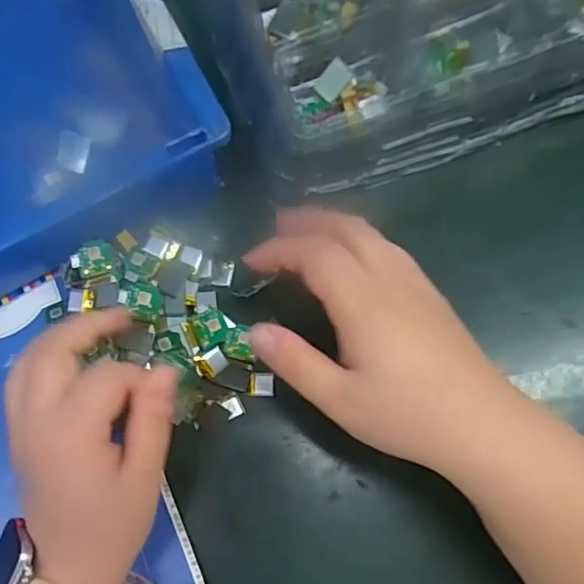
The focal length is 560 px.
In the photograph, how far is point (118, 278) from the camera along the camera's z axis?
0.34 metres

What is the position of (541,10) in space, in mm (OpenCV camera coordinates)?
(127, -141, 383)

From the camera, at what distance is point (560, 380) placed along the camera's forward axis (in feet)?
1.19

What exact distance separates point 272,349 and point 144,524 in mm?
107

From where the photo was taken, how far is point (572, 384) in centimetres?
36.2

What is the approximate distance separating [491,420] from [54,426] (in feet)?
0.64

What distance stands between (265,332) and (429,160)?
0.17 m

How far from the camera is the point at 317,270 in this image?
28.5cm

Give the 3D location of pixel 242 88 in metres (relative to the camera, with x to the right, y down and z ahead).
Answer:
(-0.035, -0.115, 0.379)

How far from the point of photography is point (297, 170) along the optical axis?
1.173ft

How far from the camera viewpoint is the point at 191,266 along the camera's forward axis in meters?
0.35

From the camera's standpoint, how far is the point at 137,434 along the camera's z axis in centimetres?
25.3

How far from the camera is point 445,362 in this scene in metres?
0.27

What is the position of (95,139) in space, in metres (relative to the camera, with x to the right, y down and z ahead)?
(-0.127, -0.092, 0.373)

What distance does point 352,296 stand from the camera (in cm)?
27.6
